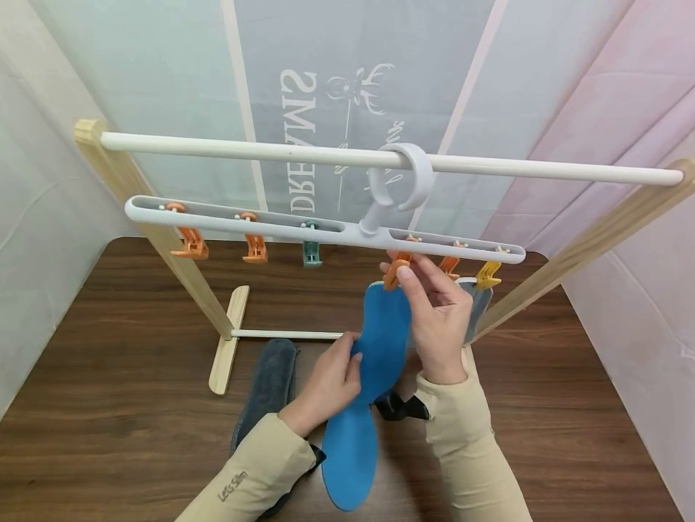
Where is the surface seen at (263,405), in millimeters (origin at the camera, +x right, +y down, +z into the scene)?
(-131, 250, 520)

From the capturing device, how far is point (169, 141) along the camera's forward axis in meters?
0.228

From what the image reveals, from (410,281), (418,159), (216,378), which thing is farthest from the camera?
(216,378)

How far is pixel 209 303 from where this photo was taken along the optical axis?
46.2 centimetres

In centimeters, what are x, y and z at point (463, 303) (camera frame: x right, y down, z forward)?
(11.2, 4.5, 32.3)

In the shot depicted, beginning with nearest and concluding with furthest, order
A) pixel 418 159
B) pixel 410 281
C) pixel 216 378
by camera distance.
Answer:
1. pixel 418 159
2. pixel 410 281
3. pixel 216 378

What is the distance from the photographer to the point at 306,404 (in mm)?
376

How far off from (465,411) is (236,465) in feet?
0.796

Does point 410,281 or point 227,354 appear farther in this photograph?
point 227,354

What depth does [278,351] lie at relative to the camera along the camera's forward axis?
0.576 metres

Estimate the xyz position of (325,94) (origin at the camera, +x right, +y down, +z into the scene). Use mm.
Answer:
(-31, -258, 466)

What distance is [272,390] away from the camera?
0.533 m

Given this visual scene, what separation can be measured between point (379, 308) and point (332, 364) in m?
0.094

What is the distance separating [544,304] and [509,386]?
0.792 feet

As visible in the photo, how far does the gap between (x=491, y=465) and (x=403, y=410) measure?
0.100 metres

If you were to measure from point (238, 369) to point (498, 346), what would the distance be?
0.472 m

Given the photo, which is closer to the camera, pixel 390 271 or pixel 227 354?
pixel 390 271

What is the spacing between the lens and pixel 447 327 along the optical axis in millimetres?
317

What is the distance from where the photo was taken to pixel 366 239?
29.9cm

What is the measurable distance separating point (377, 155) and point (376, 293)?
192 mm

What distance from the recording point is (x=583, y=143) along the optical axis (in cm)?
54.8

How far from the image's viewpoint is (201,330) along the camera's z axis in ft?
2.003
